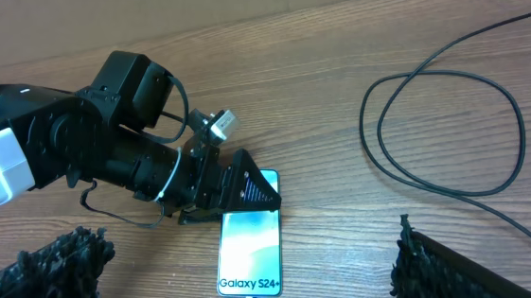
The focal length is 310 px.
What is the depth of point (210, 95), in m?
0.538
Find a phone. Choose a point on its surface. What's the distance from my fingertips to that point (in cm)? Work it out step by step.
Where the fingertips would meet: at (252, 246), depth ≈ 9.5 cm
Phone: at (250, 236), depth ≈ 39.7 cm
Ahead = object depth - fingertip depth = 39.7 - 9.5 = 30.2 cm
Right of the fingertips ≈ -0.3 cm
Down from the fingertips ≈ 9.7 cm
Straight-line distance = √(ahead² + right² + down²) = √(30.2² + (-0.3)² + 9.7²) = 31.7 cm
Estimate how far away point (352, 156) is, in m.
0.419
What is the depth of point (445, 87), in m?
0.431
